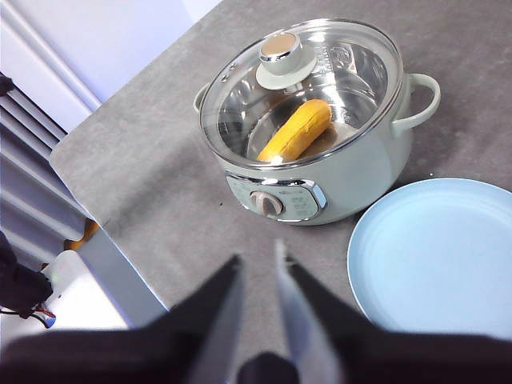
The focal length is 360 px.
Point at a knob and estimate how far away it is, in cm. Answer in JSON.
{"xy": [267, 204], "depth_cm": 40.1}
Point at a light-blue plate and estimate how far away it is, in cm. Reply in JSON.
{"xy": [429, 260], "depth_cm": 38.5}
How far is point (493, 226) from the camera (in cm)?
38.3
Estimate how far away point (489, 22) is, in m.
0.57
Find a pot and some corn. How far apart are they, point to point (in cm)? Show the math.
Pot: pixel (344, 63), depth ≈ 47.0 cm
Corn: pixel (310, 120), depth ≈ 45.4 cm
Difference across the image ≈ 9.0 cm
Depth difference = 47.0 - 45.4 = 1.6 cm
Straight-line distance = √(difference across the image² + depth difference²) = √(9.0² + 1.6²) = 9.1 cm
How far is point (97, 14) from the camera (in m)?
1.27
